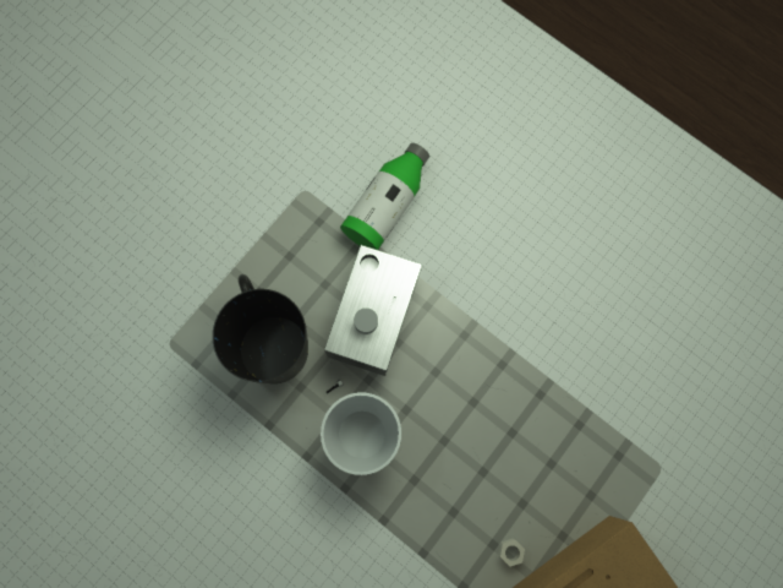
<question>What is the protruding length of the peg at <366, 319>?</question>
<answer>about 1.6 centimetres</answer>
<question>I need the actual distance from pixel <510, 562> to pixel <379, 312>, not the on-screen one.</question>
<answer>about 31.8 centimetres</answer>
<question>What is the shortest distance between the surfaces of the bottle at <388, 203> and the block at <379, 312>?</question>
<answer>about 0.9 centimetres</answer>
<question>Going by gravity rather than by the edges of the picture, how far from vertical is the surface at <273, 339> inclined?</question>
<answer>about 90 degrees</answer>
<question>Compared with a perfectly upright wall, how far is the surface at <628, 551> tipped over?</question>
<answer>about 90 degrees</answer>
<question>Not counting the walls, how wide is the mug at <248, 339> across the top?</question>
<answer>about 9.6 centimetres</answer>
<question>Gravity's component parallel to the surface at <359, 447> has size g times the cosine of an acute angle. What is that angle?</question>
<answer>about 90 degrees</answer>
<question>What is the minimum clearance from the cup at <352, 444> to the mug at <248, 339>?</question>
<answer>about 5.6 centimetres</answer>
